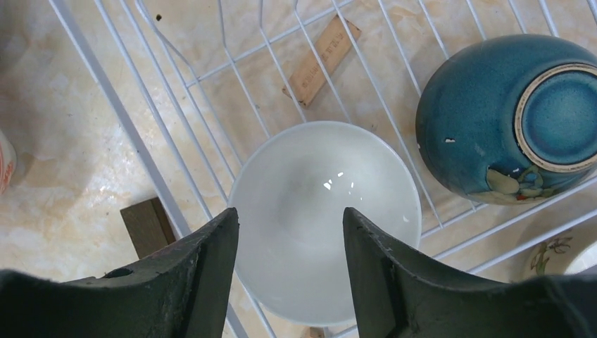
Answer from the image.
Prompt: Depth to the dish rack at (105, 91), please. A rough figure will do.
Response: 153 millimetres.

Prompt: Which is the far one, pixel (317, 324) or pixel (499, 32)?
Response: Pixel (499, 32).

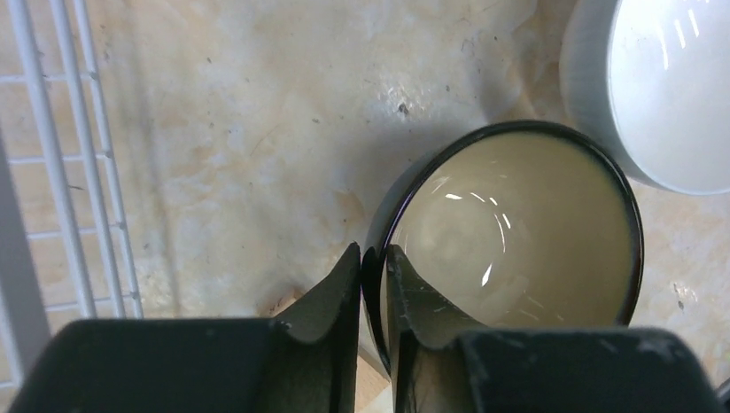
Prompt: Depth to the dark blue bowl at (516, 231), please. A rough figure will do.
Response: 192 millimetres.

Prompt: Which is the far one, pixel (706, 282) or pixel (273, 241)?
Response: Pixel (706, 282).

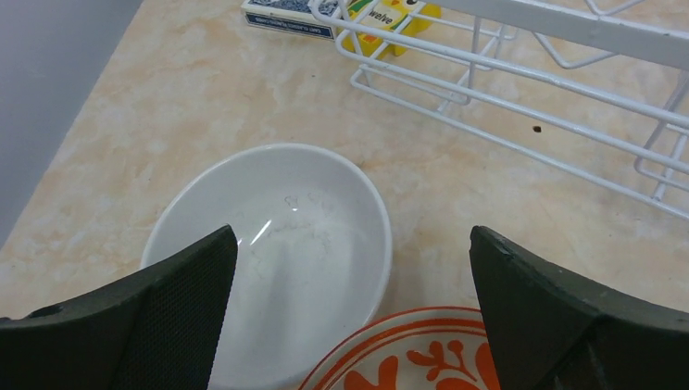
Prompt: Depth to the plain white bowl at (296, 195), please. A rough figure will do.
Response: 211 millimetres.

Prompt: Which is the far one, the orange-patterned bowl at (398, 360) or the dish rack at (555, 20)?
Response: The orange-patterned bowl.

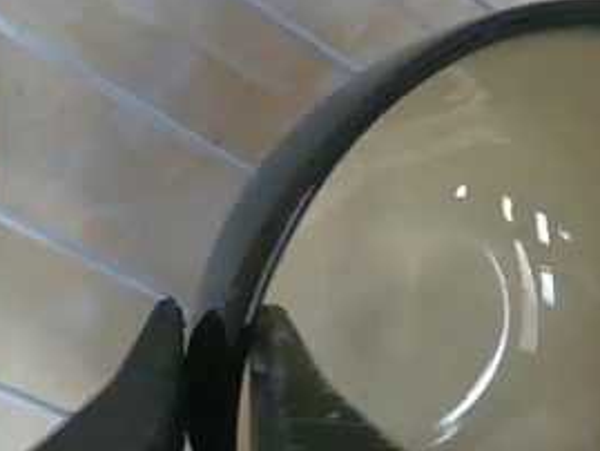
Prompt: Depth to the dark bowl at (578, 271), please. A rough figure will do.
Response: 176 millimetres.

Prompt: Which is the far one, pixel (449, 21) or pixel (94, 302)?
Response: Pixel (449, 21).

